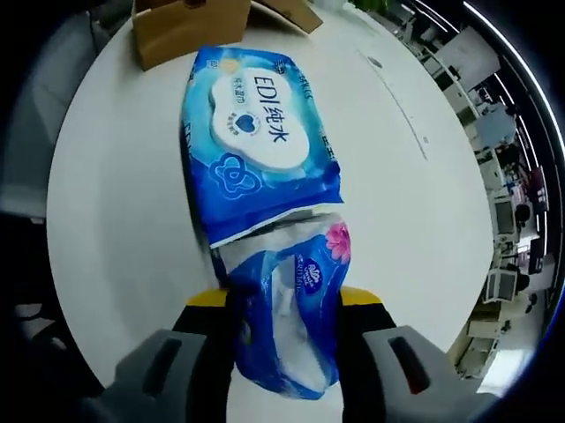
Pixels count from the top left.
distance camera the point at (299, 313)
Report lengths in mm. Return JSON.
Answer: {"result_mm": 79}
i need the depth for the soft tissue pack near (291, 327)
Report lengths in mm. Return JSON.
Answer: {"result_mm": 76}
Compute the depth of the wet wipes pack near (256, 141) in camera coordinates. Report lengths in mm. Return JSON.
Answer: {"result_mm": 122}
